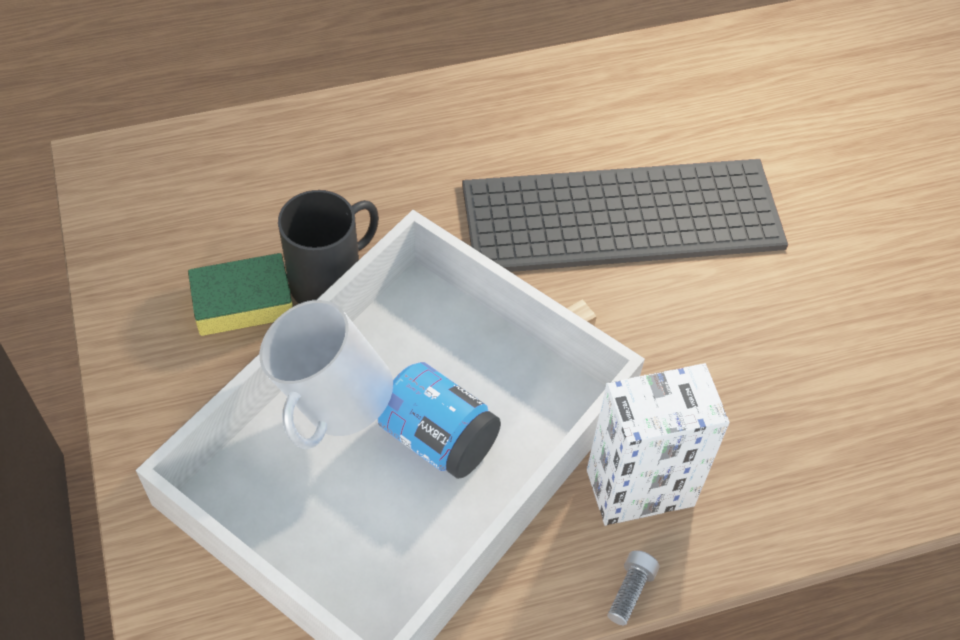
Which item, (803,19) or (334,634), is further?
(803,19)

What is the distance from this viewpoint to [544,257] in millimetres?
1334

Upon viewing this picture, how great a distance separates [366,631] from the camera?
110.2cm

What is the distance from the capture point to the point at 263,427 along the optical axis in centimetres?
121.7

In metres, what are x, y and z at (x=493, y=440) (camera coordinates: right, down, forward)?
(0.013, 0.120, 1.190)

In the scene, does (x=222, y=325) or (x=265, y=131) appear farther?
(x=265, y=131)

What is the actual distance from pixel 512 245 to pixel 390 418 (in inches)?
11.09

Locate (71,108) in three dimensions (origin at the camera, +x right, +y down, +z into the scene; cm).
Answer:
(-84.0, -43.5, 245.7)

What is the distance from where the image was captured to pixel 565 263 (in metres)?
1.335

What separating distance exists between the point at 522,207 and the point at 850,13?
568 millimetres

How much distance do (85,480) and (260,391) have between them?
92.4cm

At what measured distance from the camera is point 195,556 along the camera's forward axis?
3.743 ft

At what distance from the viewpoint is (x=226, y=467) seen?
1.191 metres

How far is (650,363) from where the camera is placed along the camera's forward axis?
127.6cm

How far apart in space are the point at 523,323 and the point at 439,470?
0.189 m

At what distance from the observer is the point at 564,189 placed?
4.545 feet

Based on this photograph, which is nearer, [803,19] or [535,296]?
[535,296]

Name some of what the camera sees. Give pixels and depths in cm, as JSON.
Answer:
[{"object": "bolt", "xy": [632, 585], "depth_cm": 111.2}, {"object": "mug", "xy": [334, 388], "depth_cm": 109.1}]
